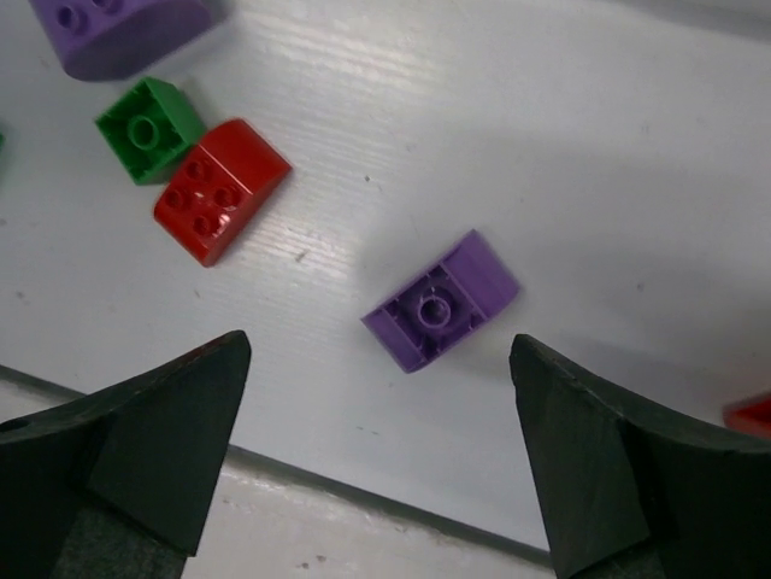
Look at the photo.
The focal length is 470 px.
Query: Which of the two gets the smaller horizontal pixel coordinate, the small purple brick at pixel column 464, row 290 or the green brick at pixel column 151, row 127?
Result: the green brick
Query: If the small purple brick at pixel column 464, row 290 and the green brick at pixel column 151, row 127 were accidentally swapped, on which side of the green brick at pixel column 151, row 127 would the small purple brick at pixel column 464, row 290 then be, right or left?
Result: left
